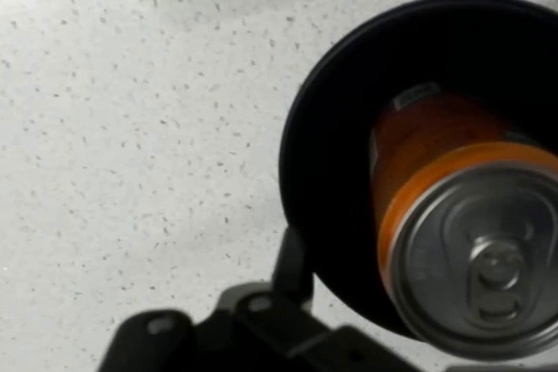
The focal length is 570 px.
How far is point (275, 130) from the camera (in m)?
0.250
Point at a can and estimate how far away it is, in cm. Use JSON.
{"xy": [495, 248], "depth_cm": 12.4}
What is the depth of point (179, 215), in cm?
27.6
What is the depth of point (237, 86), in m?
0.246
